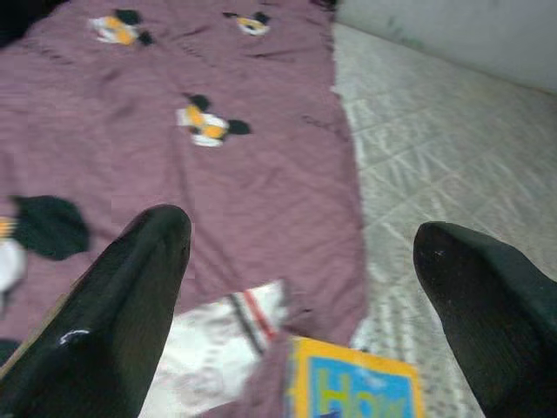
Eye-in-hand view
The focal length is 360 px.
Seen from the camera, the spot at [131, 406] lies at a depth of 6.9cm.
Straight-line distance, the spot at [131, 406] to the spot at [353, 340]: 37.7cm.
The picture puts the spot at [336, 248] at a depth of 48.2cm.
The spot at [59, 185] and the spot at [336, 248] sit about 36.3cm from each other.
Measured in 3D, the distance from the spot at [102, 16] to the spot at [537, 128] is 125.2cm.
